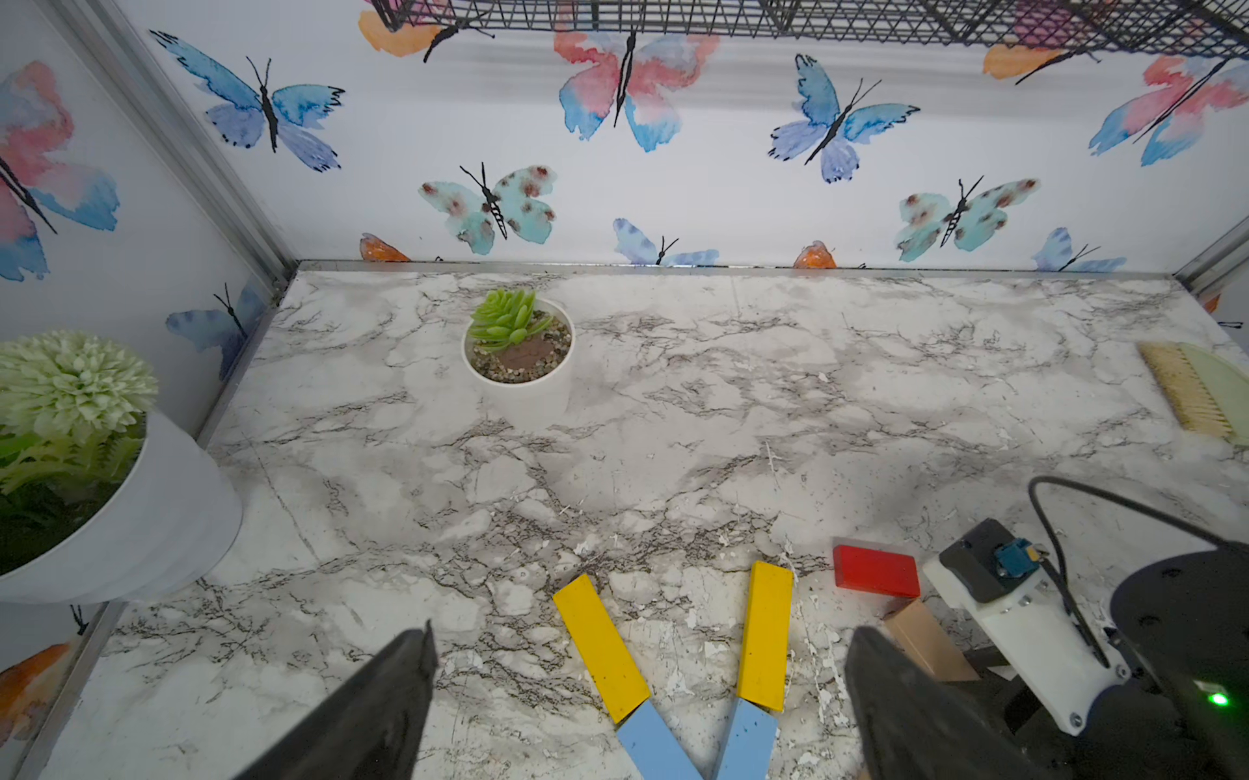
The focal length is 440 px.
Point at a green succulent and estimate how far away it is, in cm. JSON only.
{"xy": [505, 323], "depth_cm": 33.8}
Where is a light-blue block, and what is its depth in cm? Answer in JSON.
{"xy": [648, 740], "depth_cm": 28.8}
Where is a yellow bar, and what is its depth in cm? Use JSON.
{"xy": [596, 637], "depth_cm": 31.6}
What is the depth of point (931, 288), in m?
0.55
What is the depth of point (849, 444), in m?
0.42
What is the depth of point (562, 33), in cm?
37.9
